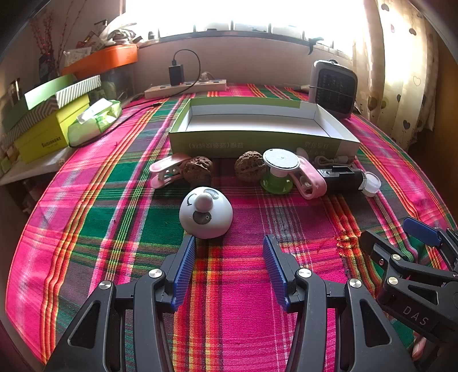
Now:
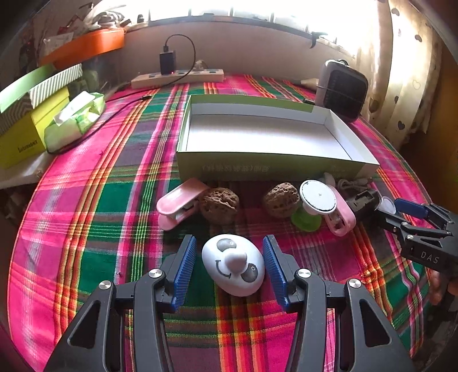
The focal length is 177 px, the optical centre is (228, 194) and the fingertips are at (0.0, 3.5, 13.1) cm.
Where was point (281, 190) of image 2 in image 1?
[246, 155]
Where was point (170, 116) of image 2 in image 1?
[175, 117]
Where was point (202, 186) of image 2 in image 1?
[187, 157]
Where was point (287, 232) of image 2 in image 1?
[257, 194]
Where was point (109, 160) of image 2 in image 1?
[121, 149]
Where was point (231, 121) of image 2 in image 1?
[225, 118]
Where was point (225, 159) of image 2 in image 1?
[207, 138]
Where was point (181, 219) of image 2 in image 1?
[169, 182]
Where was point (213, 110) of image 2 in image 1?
[211, 111]
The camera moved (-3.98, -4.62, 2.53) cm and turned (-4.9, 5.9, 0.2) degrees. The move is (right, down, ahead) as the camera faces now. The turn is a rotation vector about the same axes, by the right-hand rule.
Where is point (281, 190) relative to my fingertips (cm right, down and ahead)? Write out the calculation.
Same point in image 1: (246, 155)
Lens distortion: small
With the camera's turn undone = (246, 155) rotated by (4.9, -5.9, -0.2) degrees = (228, 139)
Shift in x = 228 − 281 = -53 px
Pixels from centre = 228 − 228 = 0 px
Depth = (focal length × move right − pixels from centre × move ahead) / shift = (177 × (-3.98) − 0 × 2.53) / (-53) = (-704.46 − 0) / (-53) = -704.46 / (-53) = 13.3 cm
Right of the camera = (x − centre x) × depth / focal length = (281 − 228) × 13.3 / 177 = 4.0 cm
Down from the camera = (y − centre y) × depth / focal length = (190 − 194) × 13.3 / 177 = -0.3 cm
Offset = (right, down, depth) − fingertips = (4.0, -0.3, 13.3) − (0.0, 3.5, 13.1) = (4.0, -3.8, 0.2) cm
If I closed now, would that point be between the fingertips? no
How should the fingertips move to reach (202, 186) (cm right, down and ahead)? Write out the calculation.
Same point in image 1: (187, 157)
Lens distortion: small
With the camera's turn undone = (187, 157) rotated by (4.9, -5.9, -0.2) degrees = (166, 140)
Shift in y = 140 − 186 = -46 px
Pixels from centre = 140 − 194 = -54 px
Depth = (focal length × move down − pixels from centre × move ahead) / shift = (177 × (-4.62) − (-54) × 2.53) / (-46) = (-817.74 − (-136.62)) / (-46) = -681.12 / (-46) = 14.8 cm
Right of the camera = (x − centre x) × depth / focal length = (202 − 228) × 14.8 / 177 = -2.2 cm
Down from the camera = (y − centre y) × depth / focal length = (186 − 194) × 14.8 / 177 = -0.7 cm
Offset = (right, down, depth) − fingertips = (-2.2, -0.7, 14.8) − (0.0, 3.5, 13.1) = (-2.2, -4.2, 1.7) cm
If I closed now, would that point be between the fingertips? no
